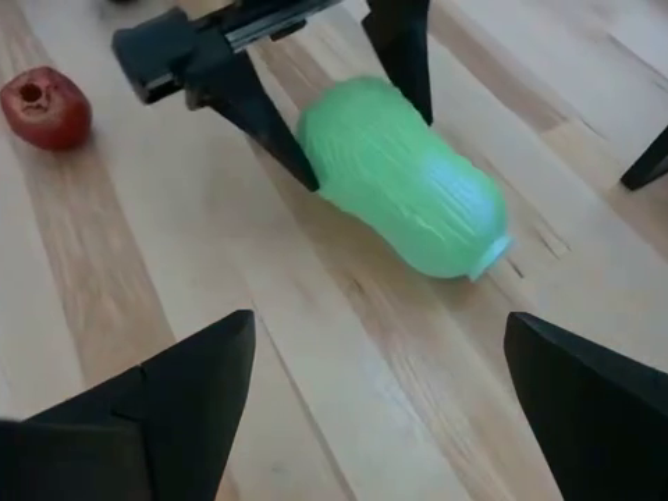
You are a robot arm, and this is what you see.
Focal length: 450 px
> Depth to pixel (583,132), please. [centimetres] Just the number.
30.6
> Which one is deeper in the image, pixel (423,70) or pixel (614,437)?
pixel (423,70)
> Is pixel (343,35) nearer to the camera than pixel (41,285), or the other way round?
pixel (41,285)
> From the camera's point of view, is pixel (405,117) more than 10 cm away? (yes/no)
yes
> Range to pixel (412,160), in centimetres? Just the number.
21.6
